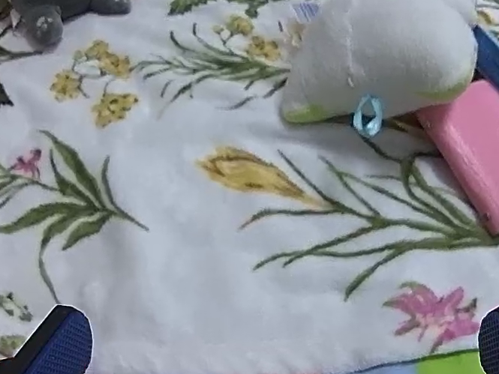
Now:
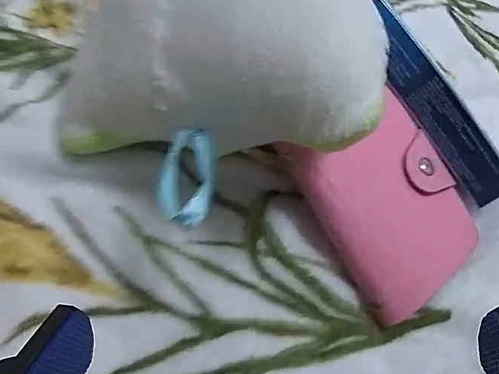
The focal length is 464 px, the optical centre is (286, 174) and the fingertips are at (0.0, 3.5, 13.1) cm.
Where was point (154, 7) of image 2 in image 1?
[344, 30]
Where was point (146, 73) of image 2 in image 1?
[343, 66]
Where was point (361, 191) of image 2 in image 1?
[473, 145]
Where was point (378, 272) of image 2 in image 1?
[487, 196]
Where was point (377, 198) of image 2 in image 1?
[484, 150]
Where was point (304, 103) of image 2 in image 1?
[427, 72]
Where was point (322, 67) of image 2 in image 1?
[435, 52]
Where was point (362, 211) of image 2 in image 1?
[474, 157]
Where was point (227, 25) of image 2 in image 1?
[386, 38]
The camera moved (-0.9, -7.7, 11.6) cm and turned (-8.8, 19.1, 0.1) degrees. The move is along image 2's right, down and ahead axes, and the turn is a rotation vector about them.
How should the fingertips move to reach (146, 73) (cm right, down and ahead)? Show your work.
In image 1: (343, 66)
Lens distortion: small
Corrected for the turn = (343, 66) rotated by (8.8, -19.1, -0.1) degrees = (185, -15)
Shift in y = -15 − 73 = -88 px
Pixels from centre = -15 − 174 = -189 px
Depth = (focal length × move down − pixels from centre × move ahead) ÷ shift = (464 × (-7.7) − (-189) × 11.6) ÷ (-88) = (-3572.8 − (-2192.4)) ÷ (-88) = -1380.4 ÷ (-88) = 15.7 cm
Right of the camera ≈ -5.0 cm
Down from the camera ≈ -3.6 cm
Offset = (right, down, depth) − fingertips = (-5.0, -3.6, 15.7) − (0.0, 3.5, 13.1) = (-5.0, -7.1, 2.6) cm
Between the fingers? no
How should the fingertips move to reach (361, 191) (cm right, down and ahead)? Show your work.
In image 1: (473, 145)
Lens distortion: large, but it has little effect on this depth
Corrected for the turn = (473, 145) rotated by (8.8, -19.1, -0.1) degrees = (311, 76)
Shift in y = 76 − 191 = -115 px
Pixels from centre = 76 − 174 = -98 px
Depth = (focal length × move down − pixels from centre × move ahead) ÷ shift = (464 × (-7.7) − (-98) × 11.6) ÷ (-115) = (-3572.8 − (-1136.8)) ÷ (-115) = -2436 ÷ (-115) = 21.2 cm
Right of the camera = (x − centre x) × depth ÷ focal length = (361 − 286) × 21.2 ÷ 464 = 3.4 cm
Down from the camera = (y − centre y) × depth ÷ focal length = (191 − 174) × 21.2 ÷ 464 = 0.8 cm
Offset = (right, down, depth) − fingertips = (3.4, 0.8, 21.2) − (0.0, 3.5, 13.1) = (3.4, -2.7, 8.1) cm
Between the fingers? no
